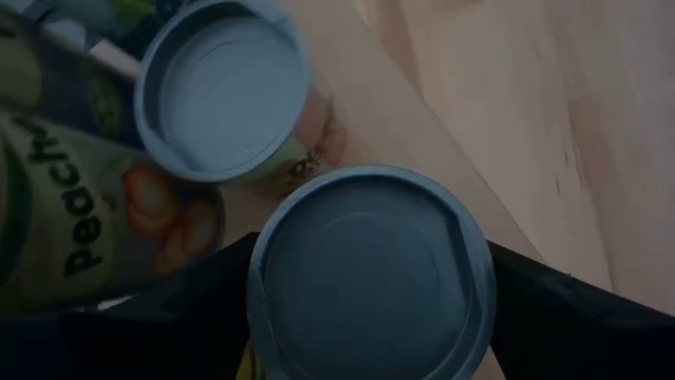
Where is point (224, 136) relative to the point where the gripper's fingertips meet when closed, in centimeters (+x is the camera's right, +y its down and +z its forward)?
(-4.9, -3.8, 0.5)

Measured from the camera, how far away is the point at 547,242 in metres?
0.262

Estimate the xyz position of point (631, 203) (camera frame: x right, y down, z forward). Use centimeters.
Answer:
(21.9, 0.8, 25.4)

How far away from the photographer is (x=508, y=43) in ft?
0.960

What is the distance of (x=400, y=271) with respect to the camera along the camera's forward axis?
9.2 centimetres

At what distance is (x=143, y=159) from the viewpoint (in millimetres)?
130

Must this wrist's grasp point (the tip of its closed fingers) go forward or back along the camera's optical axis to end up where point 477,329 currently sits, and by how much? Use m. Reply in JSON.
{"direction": "back", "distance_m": 0.025}

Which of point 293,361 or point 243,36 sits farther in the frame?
point 243,36

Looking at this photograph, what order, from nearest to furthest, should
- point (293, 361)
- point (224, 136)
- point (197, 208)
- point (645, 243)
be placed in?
point (293, 361) < point (224, 136) < point (197, 208) < point (645, 243)

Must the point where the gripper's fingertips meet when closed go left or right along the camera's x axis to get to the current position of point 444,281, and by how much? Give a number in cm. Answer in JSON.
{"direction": "right", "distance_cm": 1.8}

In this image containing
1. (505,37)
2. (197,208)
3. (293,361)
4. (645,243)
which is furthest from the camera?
(505,37)

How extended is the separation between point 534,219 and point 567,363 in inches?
9.03

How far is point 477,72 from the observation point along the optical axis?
0.296m

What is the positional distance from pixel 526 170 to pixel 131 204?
0.898 ft

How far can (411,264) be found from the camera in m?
0.092

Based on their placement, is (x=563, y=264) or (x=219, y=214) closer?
(x=219, y=214)

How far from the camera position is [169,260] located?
133 mm

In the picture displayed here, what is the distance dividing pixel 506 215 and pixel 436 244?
6.3cm

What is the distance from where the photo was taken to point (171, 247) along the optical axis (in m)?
0.132

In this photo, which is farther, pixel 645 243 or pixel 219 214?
pixel 645 243

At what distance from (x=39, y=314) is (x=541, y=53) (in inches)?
13.86

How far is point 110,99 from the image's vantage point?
157 millimetres

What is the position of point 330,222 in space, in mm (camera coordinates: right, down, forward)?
(-3, 8, 95)

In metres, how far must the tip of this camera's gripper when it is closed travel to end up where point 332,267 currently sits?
0.020

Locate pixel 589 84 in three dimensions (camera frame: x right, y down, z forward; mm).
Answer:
(201, -87, 273)

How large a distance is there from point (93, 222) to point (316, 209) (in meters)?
0.066

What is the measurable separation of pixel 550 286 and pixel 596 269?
0.236m
